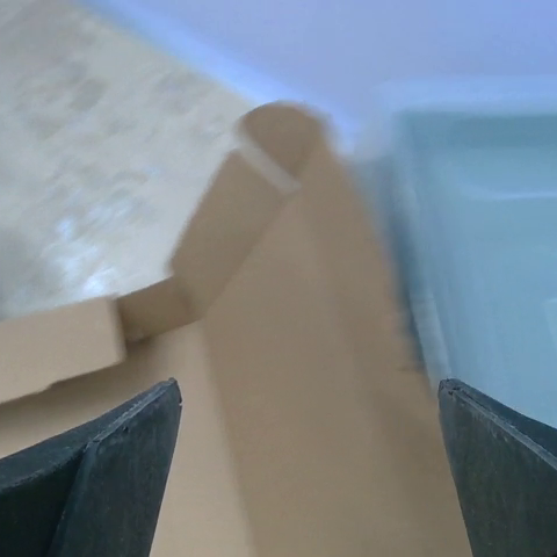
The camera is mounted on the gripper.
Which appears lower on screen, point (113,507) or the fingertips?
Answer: Point (113,507) is lower in the image.
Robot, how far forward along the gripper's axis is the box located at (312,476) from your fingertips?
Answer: Depth-wise, along the approach, the box located at (312,476) lies in front of the fingers by 4.3 centimeters.
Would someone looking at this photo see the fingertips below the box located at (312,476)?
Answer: No.
